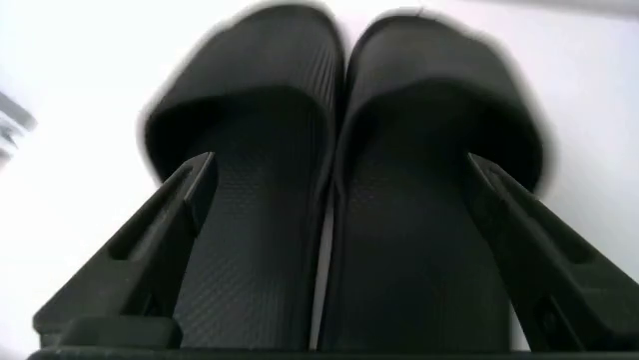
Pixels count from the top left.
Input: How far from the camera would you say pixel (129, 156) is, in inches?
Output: Depth: 8.8 inches.
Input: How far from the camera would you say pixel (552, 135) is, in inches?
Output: Depth: 8.0 inches.
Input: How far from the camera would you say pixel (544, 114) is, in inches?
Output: Depth: 7.8 inches.
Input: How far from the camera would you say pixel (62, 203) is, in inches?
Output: Depth: 8.2 inches.
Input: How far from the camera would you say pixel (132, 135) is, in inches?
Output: Depth: 9.2 inches.
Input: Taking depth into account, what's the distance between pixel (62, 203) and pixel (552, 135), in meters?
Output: approx 0.315 meters
